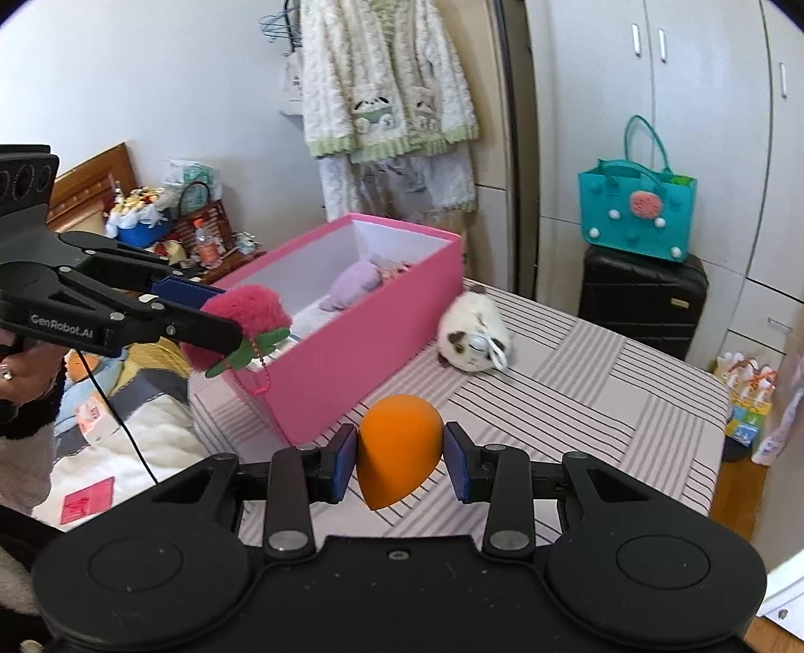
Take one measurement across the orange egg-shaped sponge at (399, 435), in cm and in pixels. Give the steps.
Actual size ~ 4.6 cm
Opposite edges: (398, 501), (400, 395)
Size in the image = sqrt((400 - 398)**2 + (501 - 395)**2) = 106 px
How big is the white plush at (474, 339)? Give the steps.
Actual size ~ 8.5 cm
Opposite edges: (468, 291), (478, 371)
Size in the image = sqrt((478 - 468)**2 + (371 - 291)**2) = 81 px
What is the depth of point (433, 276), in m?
0.390
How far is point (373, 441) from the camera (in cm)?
15.1
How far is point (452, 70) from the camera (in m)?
0.895
